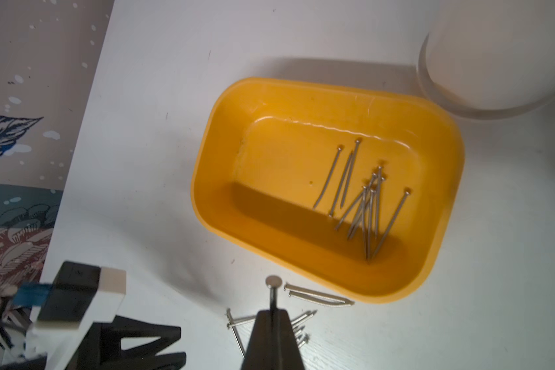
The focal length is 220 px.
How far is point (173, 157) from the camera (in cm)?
35.6
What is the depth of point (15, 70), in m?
0.40
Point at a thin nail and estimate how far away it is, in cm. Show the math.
Pixel: (340, 187)
Edges: (330, 216), (351, 152)
Apparent size = sqrt((351 - 330)^2 + (216 - 152)^2) = 67 px
Real size: about 7.2 cm
Distance = focal length * real size / apparent size = 220 * 7.2 / 67 = 23.6 cm
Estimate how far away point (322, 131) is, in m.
0.27
